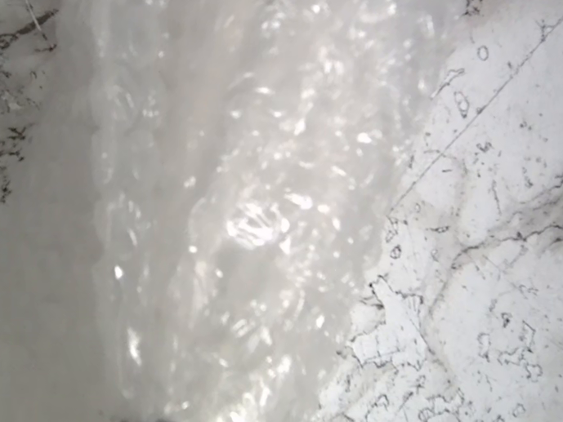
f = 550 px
pixel x=330, y=329 depth estimate: 20 cm.
pixel x=516, y=157 depth from viewpoint: 25 cm.
pixel x=520, y=242 ↔ pixel x=516, y=157 distance: 3 cm.
measured depth of pixel x=558, y=33: 26 cm.
